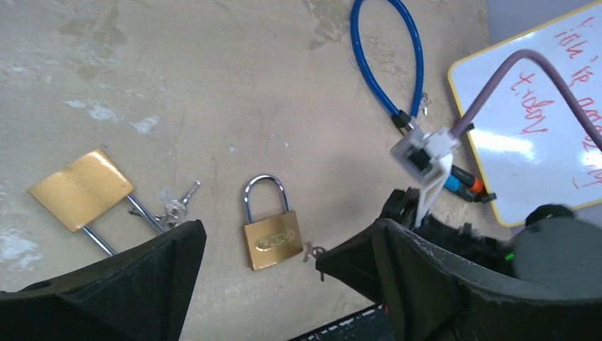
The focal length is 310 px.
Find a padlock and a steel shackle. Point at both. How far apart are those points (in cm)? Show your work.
Padlock: at (272, 236), depth ≈ 33.8 cm
Steel shackle: at (264, 177), depth ≈ 34.9 cm
Gap in the image plane ≈ 6.6 cm
Depth gap = 34.9 - 33.8 = 1.1 cm
Straight-line distance = sqrt(gap in the image plane^2 + depth gap^2) = sqrt(6.6^2 + 1.1^2) = 6.7 cm
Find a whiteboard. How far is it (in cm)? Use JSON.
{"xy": [538, 156], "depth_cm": 57.7}
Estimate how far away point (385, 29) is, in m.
0.51
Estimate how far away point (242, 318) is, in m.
0.33
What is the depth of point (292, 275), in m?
0.37
